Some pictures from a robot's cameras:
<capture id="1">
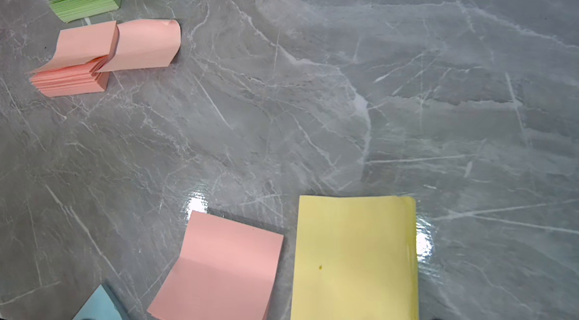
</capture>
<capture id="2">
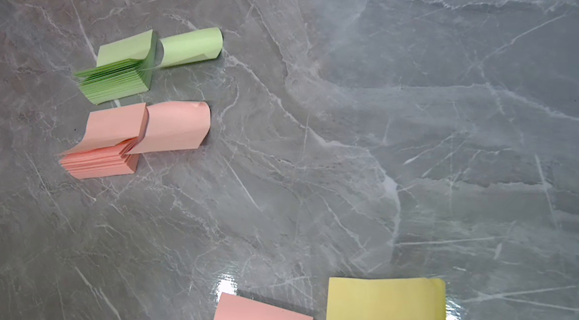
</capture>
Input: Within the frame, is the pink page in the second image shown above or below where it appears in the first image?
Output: below
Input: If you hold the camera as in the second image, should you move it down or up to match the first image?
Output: down
